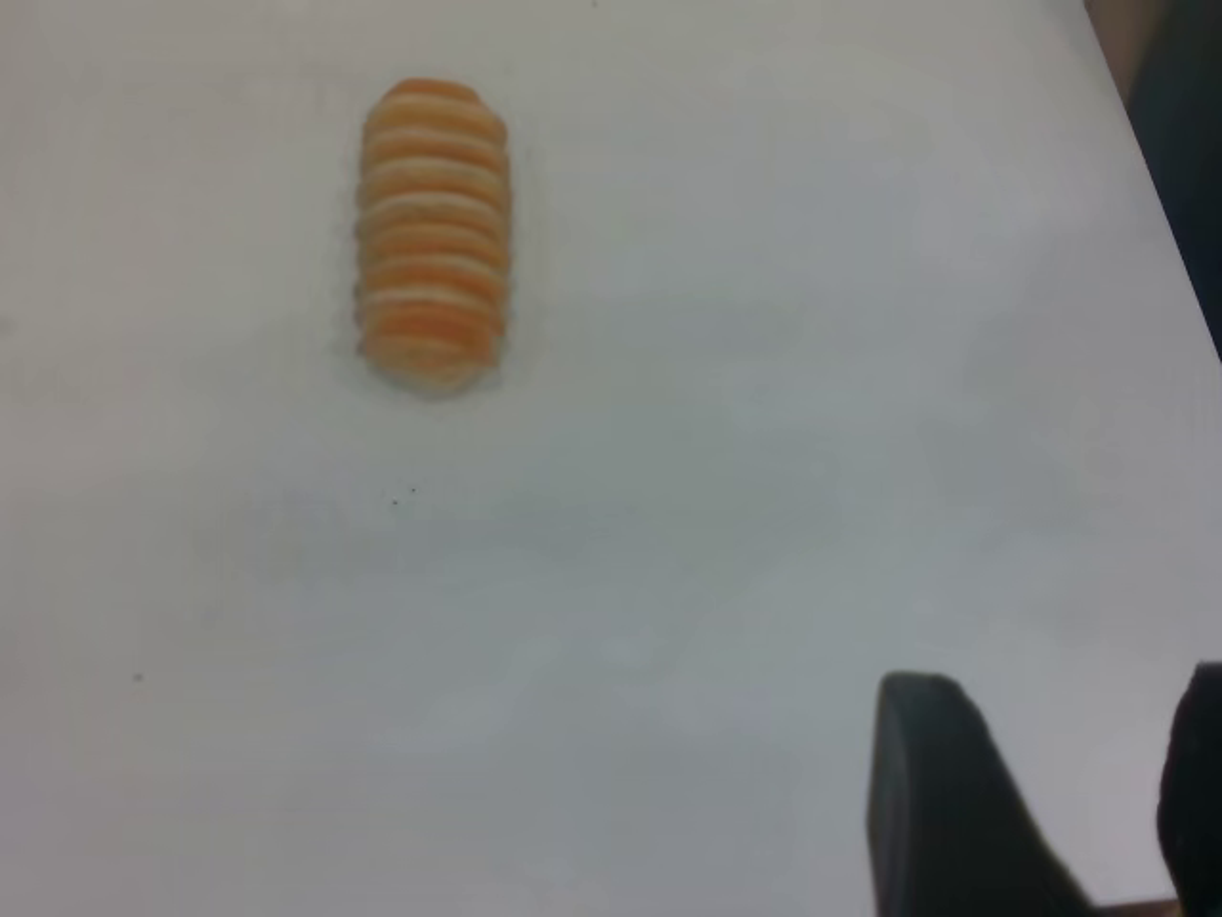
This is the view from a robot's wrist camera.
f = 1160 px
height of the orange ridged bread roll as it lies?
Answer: about 4.4 cm
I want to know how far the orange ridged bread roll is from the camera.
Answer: about 47.2 cm
